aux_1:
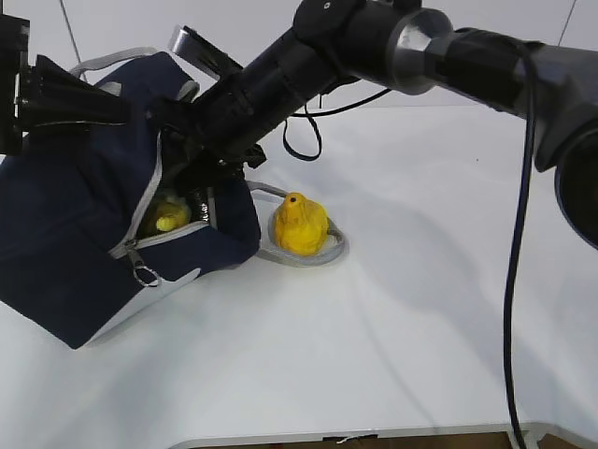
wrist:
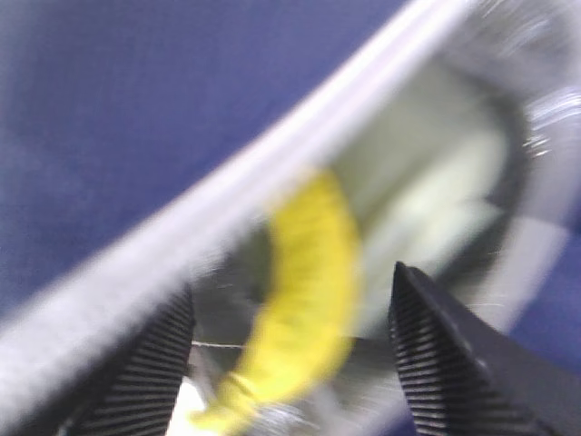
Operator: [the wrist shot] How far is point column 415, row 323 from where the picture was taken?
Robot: Approximately 0.100 meters
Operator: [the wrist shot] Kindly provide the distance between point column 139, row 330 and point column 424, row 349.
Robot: Approximately 0.059 meters
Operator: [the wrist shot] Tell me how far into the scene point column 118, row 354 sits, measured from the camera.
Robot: Approximately 0.078 meters
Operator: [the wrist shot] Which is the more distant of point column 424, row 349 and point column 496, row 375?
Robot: Point column 424, row 349
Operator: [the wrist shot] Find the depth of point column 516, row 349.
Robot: Approximately 0.079 meters
